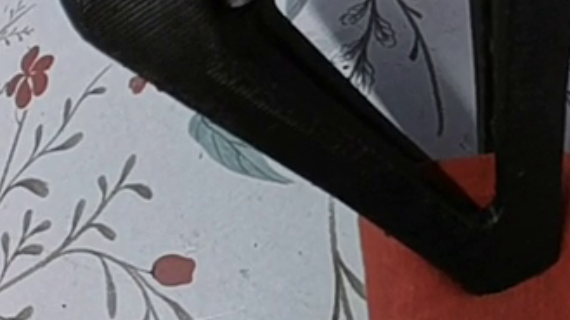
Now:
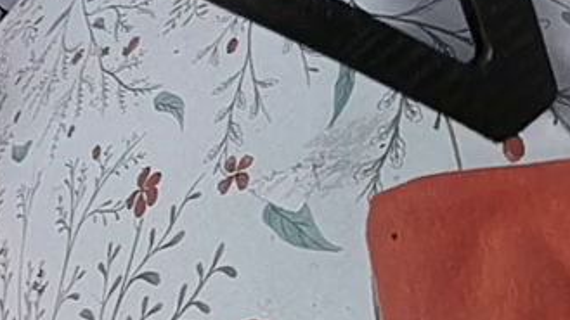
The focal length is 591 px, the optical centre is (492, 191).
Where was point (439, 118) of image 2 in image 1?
[416, 48]
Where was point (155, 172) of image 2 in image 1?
[45, 54]
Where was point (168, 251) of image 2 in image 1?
[60, 156]
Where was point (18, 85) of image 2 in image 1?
out of view
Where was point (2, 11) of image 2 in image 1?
out of view
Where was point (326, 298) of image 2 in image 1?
[271, 238]
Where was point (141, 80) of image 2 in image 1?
out of view
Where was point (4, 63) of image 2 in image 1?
out of view
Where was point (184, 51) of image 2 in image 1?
out of view
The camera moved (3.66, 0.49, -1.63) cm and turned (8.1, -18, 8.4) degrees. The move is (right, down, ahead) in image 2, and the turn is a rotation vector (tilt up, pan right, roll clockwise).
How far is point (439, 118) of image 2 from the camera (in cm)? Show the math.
Same point in image 1: (416, 48)
Lens distortion: small
With the camera's turn undone = (416, 48) rotated by (-8.1, 18, -8.4) degrees = (589, 133)
Disparity in x = 589 - 439 = 150 px
Pixels from centre = 589 - 492 = 97 px
Depth = (focal length × move right - pixels from centre × move ahead) / disparity = (591 × 3.66 - 97 × (-1.63)) / 150 = (2163.06 - (-158.11)) / 150 = 2321.17 / 150 = 15.5 cm
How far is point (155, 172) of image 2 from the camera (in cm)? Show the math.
Same point in image 1: (45, 54)
Lens distortion: too large to triangulate
Estimated depth ≈ 18.9 cm
